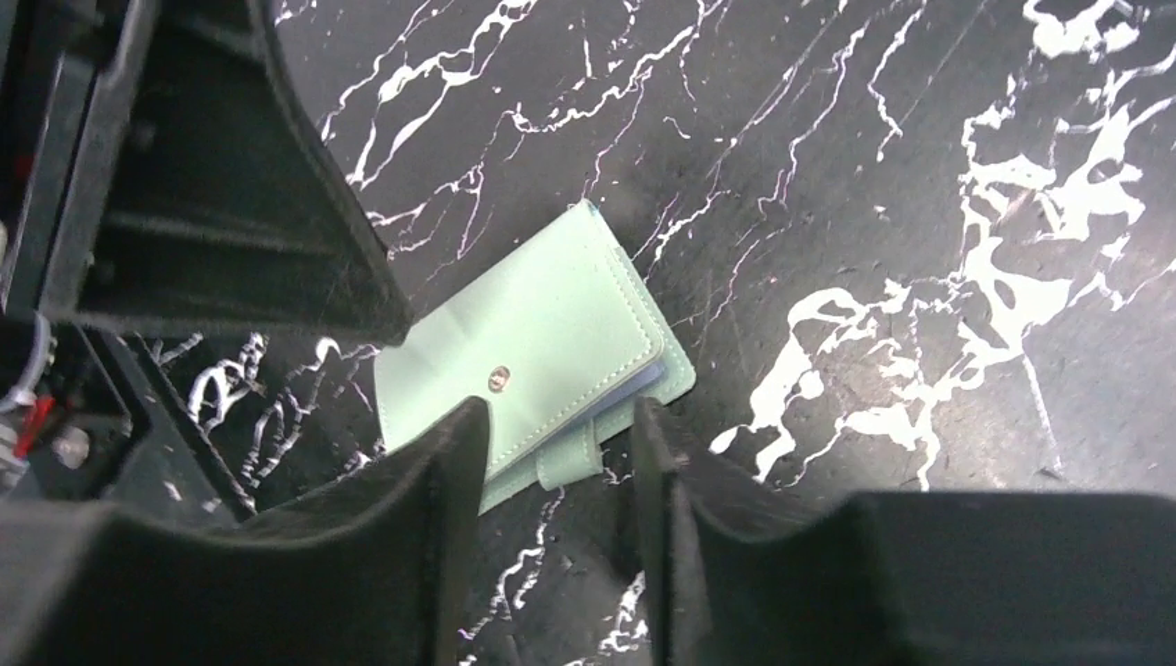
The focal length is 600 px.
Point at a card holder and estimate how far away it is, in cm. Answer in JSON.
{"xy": [549, 340], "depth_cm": 19.2}
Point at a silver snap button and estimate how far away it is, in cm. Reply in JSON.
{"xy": [499, 375], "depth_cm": 19.7}
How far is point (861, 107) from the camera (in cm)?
19.6
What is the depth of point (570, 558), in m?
0.203
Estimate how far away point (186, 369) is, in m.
0.294
